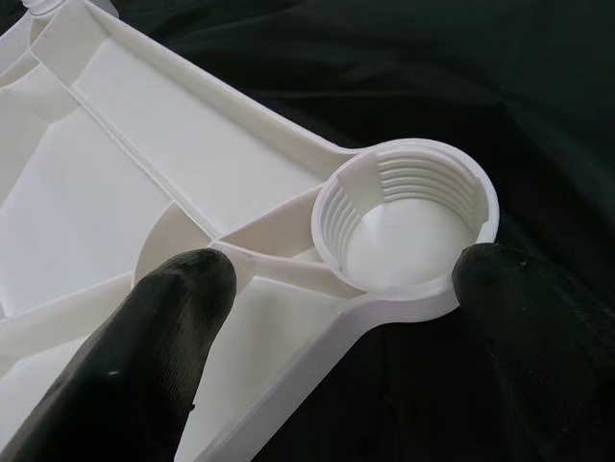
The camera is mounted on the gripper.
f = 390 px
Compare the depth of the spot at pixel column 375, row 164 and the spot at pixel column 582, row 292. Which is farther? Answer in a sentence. Of the spot at pixel column 375, row 164 and the spot at pixel column 582, row 292, the camera is farther from the spot at pixel column 375, row 164.
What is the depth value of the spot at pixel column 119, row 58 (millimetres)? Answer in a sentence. The distance from the camera to the spot at pixel column 119, row 58 comes out to 255 millimetres.
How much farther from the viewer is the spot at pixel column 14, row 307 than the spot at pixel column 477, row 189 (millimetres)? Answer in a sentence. The range offset of the spot at pixel column 14, row 307 beyond the spot at pixel column 477, row 189 is 74 millimetres.
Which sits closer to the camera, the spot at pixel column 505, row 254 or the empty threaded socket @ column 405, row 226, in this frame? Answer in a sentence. Looking at the spot at pixel column 505, row 254 and the empty threaded socket @ column 405, row 226, the camera sits closer to the spot at pixel column 505, row 254.
